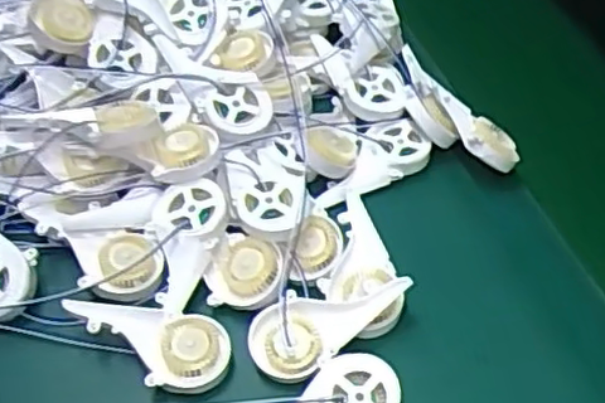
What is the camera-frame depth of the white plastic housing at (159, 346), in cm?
45.1
